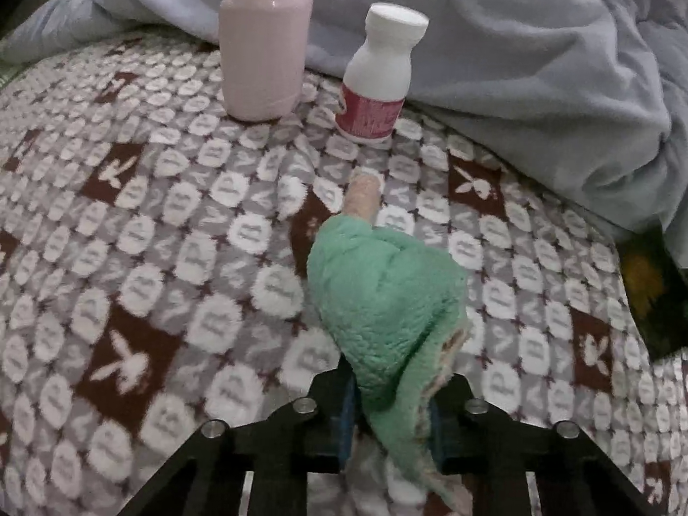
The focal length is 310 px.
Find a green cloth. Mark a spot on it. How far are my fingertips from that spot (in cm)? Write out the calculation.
Where the fingertips would meet: at (388, 356), depth ~ 13.1 cm
Green cloth: at (388, 300), depth ~ 9.6 cm
Forward = object depth - fingertip depth = 9.6 - 13.1 = -3.5 cm
Right of the fingertips ~ 0.0 cm
Down from the fingertips ~ -2.8 cm
Total distance = sqrt(forward**2 + right**2 + down**2) = sqrt((-3.5)**2 + 0.0**2 + (-2.8)**2) = 4.5 cm
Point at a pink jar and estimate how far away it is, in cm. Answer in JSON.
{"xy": [265, 53], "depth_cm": 15.2}
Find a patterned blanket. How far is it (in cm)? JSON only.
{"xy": [146, 250], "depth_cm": 13.0}
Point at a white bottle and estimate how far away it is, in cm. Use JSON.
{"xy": [379, 78], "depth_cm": 17.1}
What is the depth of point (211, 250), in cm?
14.3
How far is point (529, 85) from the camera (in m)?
0.176
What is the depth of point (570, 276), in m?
0.209
